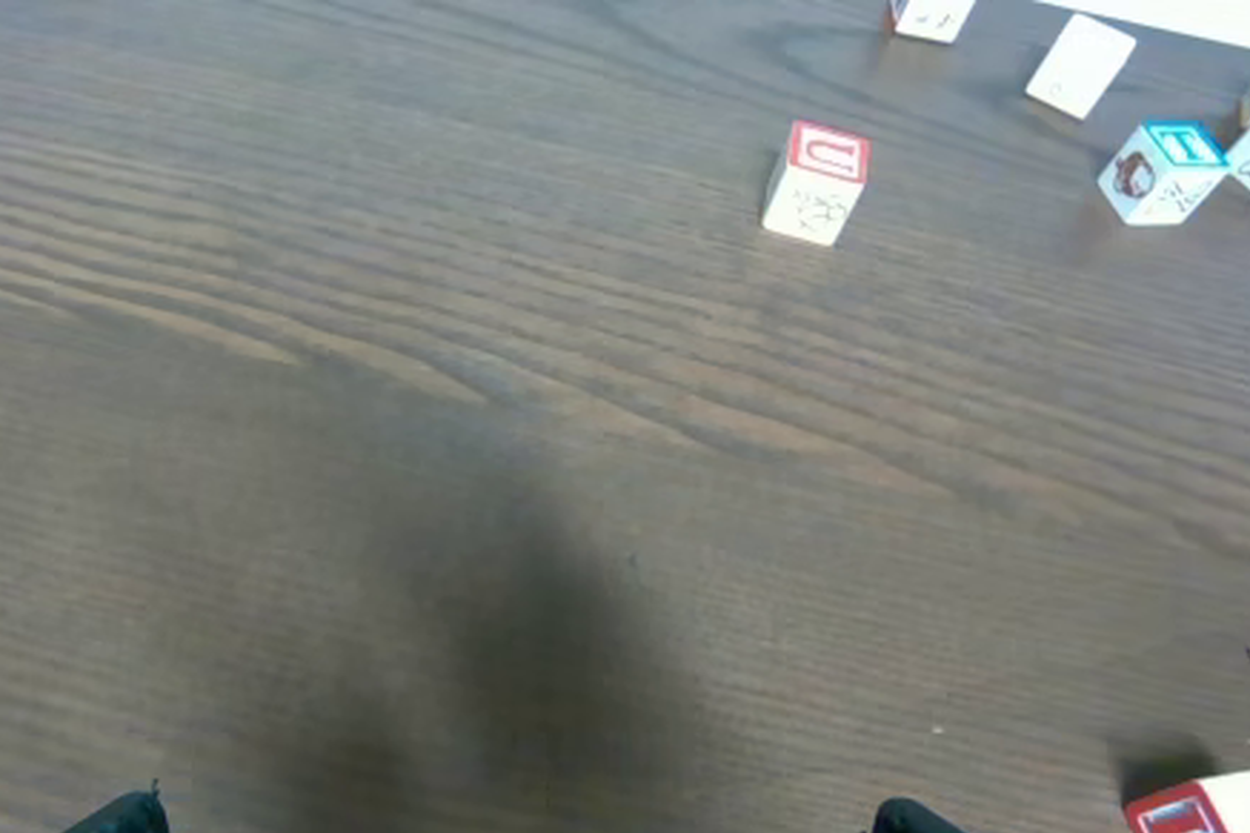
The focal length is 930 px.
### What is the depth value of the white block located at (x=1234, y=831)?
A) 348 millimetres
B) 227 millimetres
B

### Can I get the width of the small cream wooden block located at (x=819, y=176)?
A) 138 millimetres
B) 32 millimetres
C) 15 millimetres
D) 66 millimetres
B

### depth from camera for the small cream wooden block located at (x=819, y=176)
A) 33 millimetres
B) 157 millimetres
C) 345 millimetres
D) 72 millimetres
C

